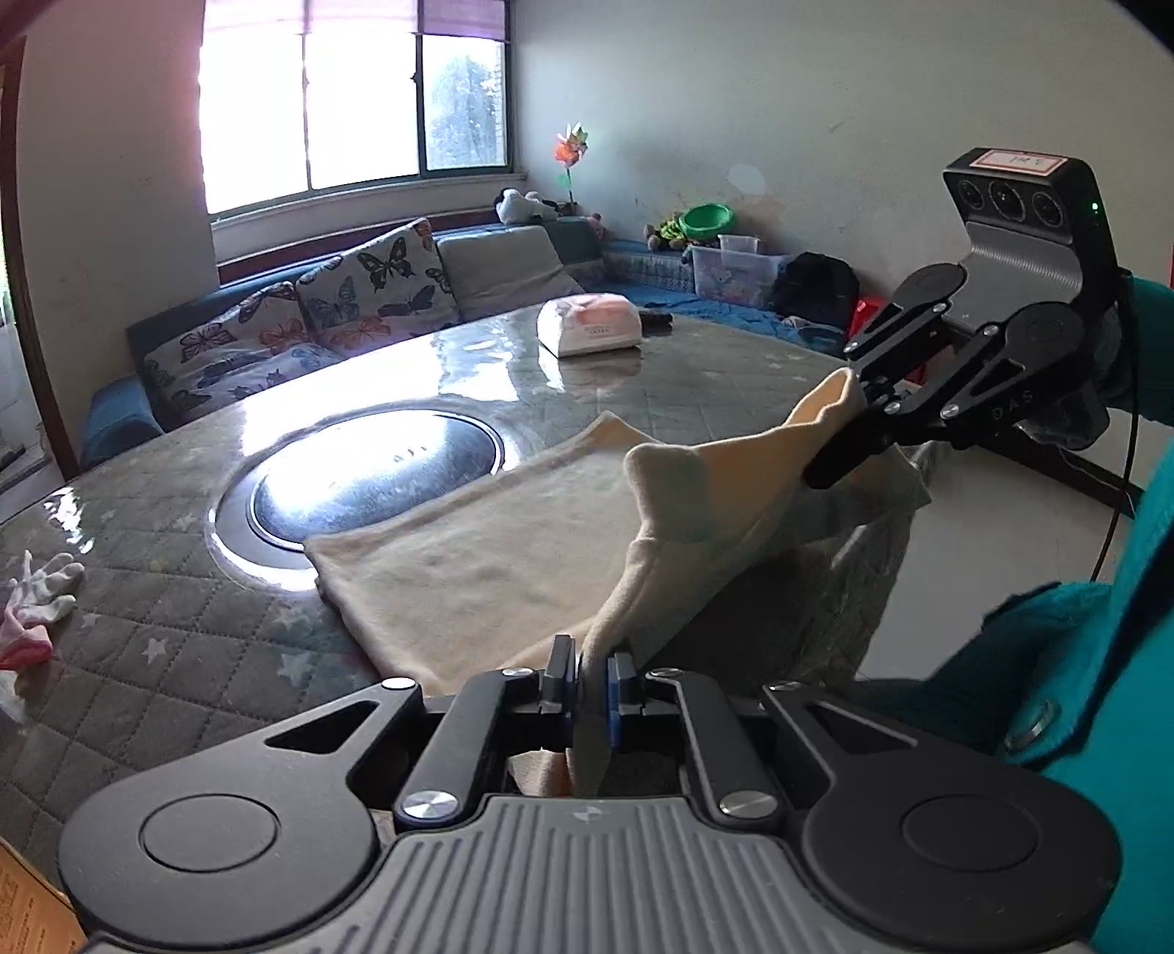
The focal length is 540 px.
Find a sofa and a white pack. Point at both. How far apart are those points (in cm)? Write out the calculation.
Sofa: pixel (329, 309), depth ≈ 173.0 cm
White pack: pixel (591, 334), depth ≈ 66.2 cm
Gap in the image plane ≈ 109.6 cm
Depth gap = 173.0 − 66.2 = 106.8 cm
Total distance = √(gap in the image plane² + depth gap²) = √(109.6² + 106.8²) = 153.0 cm
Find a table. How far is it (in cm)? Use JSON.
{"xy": [147, 661], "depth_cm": 25.0}
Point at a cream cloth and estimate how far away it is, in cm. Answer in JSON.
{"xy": [500, 557], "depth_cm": 34.2}
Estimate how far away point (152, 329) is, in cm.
136.1
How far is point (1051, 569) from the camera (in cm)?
126.8
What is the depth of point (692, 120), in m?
2.00
